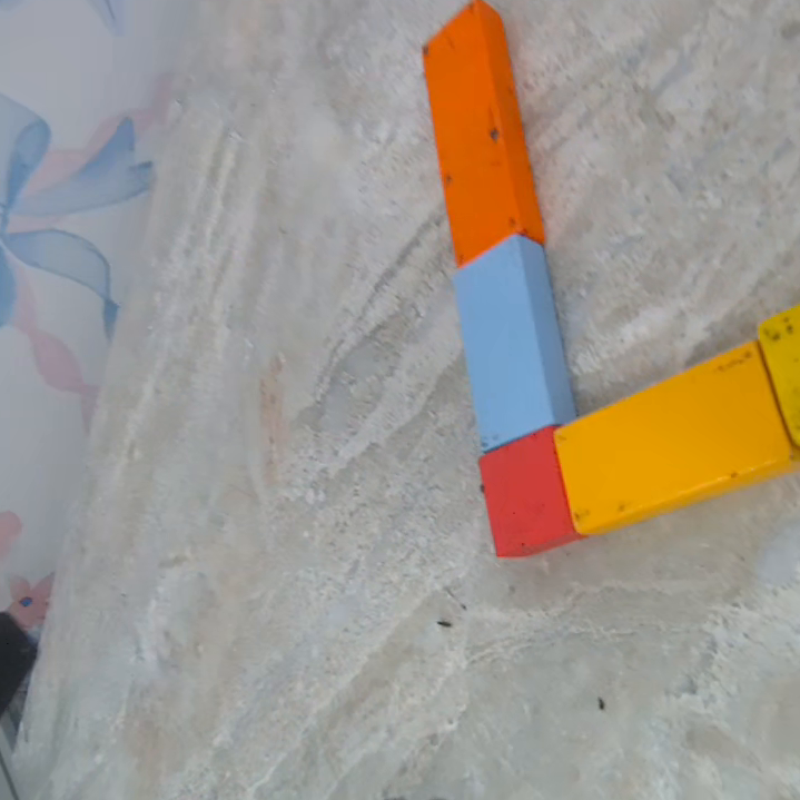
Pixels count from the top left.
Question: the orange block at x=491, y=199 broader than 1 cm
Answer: yep

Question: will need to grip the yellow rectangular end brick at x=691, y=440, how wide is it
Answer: 3.0 cm

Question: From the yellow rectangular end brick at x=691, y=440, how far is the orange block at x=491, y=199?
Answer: 10.3 cm

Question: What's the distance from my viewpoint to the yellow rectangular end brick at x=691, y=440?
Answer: 18.8 cm

